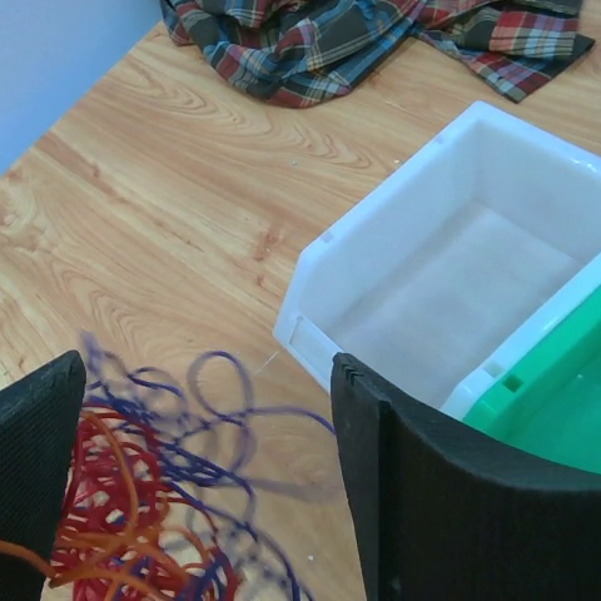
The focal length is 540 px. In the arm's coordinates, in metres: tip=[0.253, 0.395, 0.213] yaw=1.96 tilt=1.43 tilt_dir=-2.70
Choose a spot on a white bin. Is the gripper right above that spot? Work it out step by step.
White bin: at (462, 259)
Spot straight below the gripper: (332, 505)
Error right in the image ~ 0.100 m
Error up in the image ~ 0.147 m
Image right, in the arm's axes = (cos(yaw), sin(yaw)) = (cos(1.96), sin(1.96)) = (-0.379, 0.925)
Image up, in the arm's axes = (-sin(yaw), cos(yaw)) = (-0.925, -0.379)
Move = error right * image right + error up * image up = 0.100 * (-0.379, 0.925) + 0.147 * (-0.925, -0.379) = (-0.174, 0.037) m
Target = tip + move = (0.253, 0.395) + (-0.174, 0.037) = (0.079, 0.432) m
Length of the move = sqrt((-0.174)**2 + 0.037**2) = 0.178 m
Lined up (within 0.02 m)? 0.178 >= 0.02, so no
